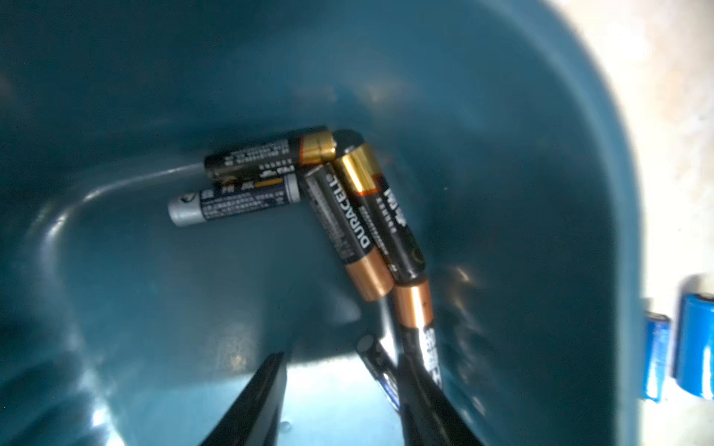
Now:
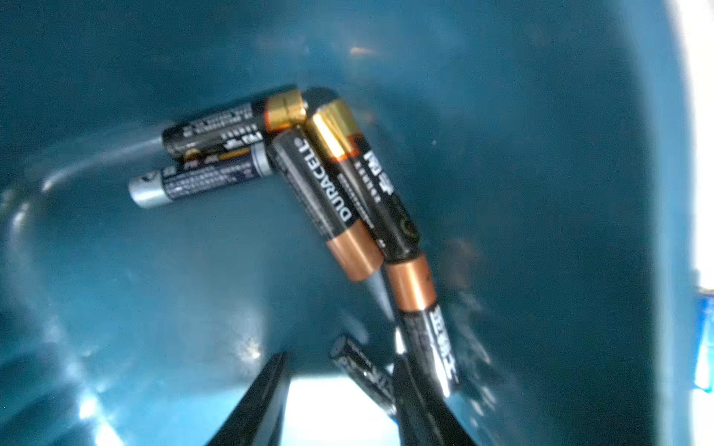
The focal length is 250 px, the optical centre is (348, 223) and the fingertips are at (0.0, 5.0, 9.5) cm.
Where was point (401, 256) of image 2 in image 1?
[409, 279]
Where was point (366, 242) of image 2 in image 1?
[379, 266]
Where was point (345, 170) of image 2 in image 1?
[367, 203]
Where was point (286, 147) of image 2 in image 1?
[318, 181]
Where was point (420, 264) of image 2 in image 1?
[423, 288]
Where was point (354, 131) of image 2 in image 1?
[377, 171]
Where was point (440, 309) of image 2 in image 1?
[434, 327]
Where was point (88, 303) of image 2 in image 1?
[108, 312]
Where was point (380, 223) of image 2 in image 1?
[394, 250]
